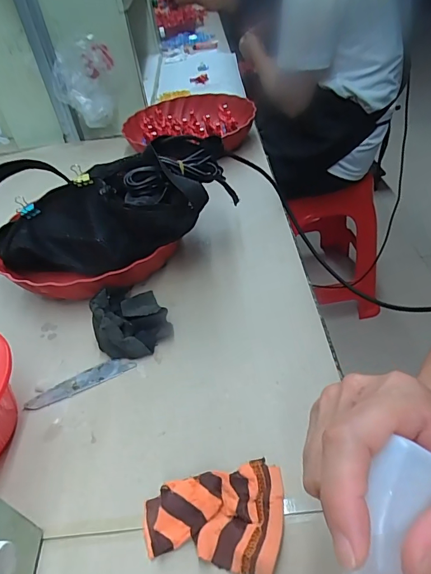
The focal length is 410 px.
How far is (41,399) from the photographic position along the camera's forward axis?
393 millimetres

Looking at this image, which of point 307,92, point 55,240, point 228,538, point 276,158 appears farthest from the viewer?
point 276,158

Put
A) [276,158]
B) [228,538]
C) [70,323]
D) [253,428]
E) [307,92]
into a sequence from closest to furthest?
1. [228,538]
2. [253,428]
3. [70,323]
4. [307,92]
5. [276,158]

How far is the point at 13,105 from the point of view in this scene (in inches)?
33.11

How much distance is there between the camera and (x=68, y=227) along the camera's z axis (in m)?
0.502

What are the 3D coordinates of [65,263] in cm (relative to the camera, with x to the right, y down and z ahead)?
(-18.5, -2.9, 50.8)

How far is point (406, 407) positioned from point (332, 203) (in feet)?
3.173

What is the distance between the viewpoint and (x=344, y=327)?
1329 millimetres

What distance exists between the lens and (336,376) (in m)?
0.372

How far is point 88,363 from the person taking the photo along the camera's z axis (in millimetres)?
415

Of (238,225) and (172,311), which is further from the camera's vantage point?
(238,225)

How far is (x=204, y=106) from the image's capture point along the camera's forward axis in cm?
79.7

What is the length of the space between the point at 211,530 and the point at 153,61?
137.1 cm

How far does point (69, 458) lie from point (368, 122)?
2.899ft

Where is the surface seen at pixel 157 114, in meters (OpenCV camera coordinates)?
(-0.111, -0.326, 0.779)

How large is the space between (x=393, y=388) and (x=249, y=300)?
0.290m

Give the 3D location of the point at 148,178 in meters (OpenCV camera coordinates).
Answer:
(-0.074, -0.118, 0.449)

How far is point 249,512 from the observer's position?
0.963 feet

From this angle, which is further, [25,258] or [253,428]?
[25,258]

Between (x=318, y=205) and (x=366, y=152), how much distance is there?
0.170 metres

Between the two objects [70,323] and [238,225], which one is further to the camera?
[238,225]

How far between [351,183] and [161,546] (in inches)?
37.44

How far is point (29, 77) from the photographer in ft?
2.581
